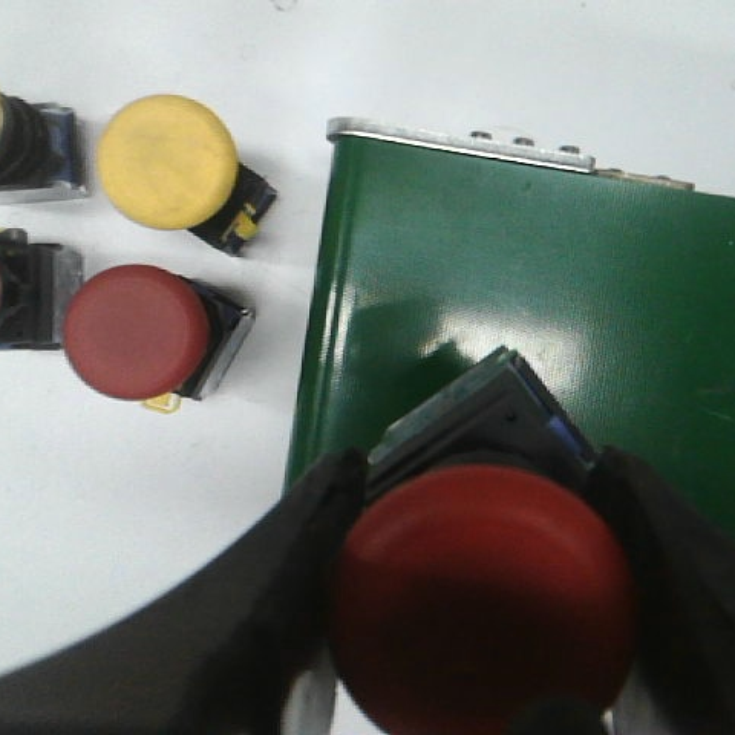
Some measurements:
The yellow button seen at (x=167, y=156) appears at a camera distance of 21.2 cm.
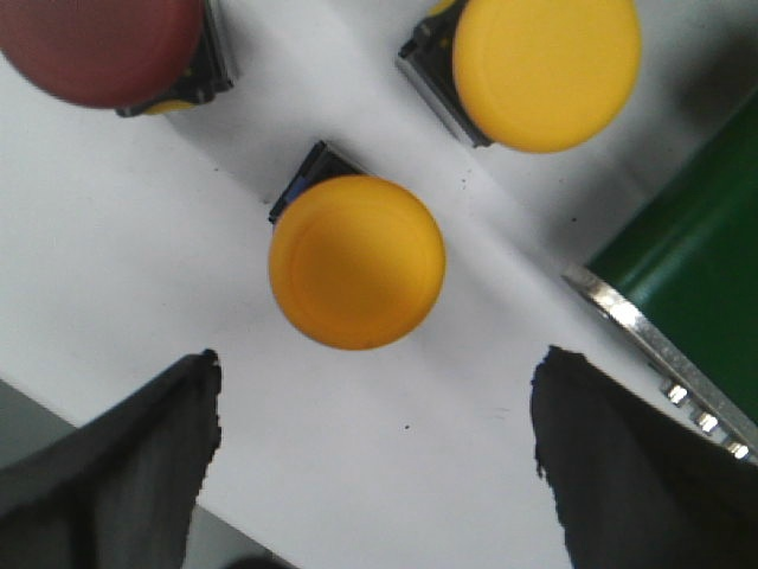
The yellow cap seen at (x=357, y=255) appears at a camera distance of 12.3 cm.
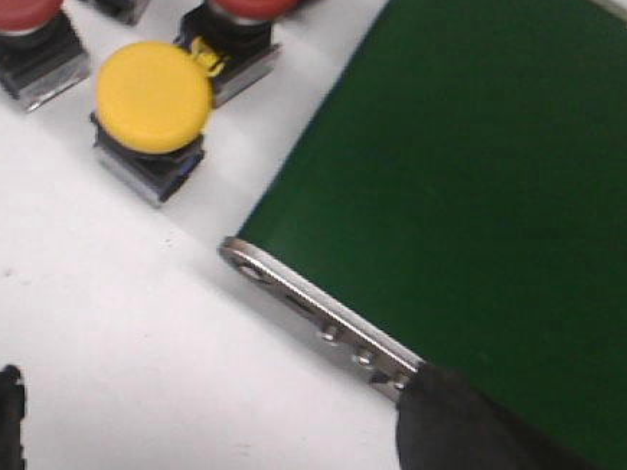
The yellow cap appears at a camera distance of 23.2 cm.
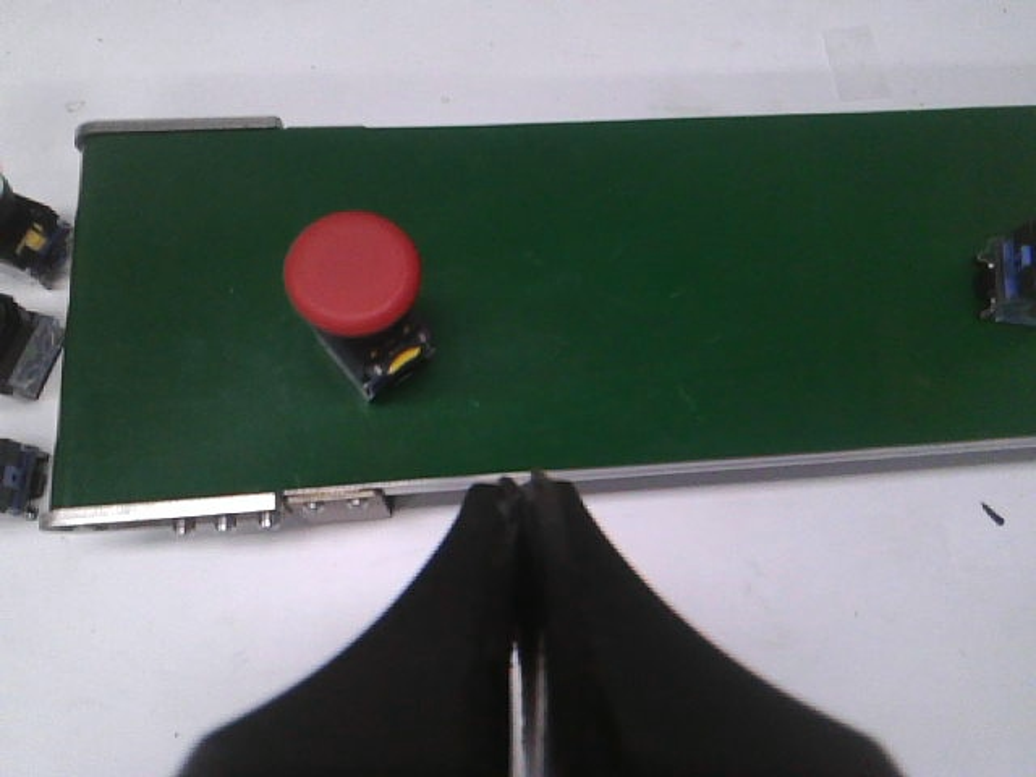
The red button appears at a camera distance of 23.0 cm.
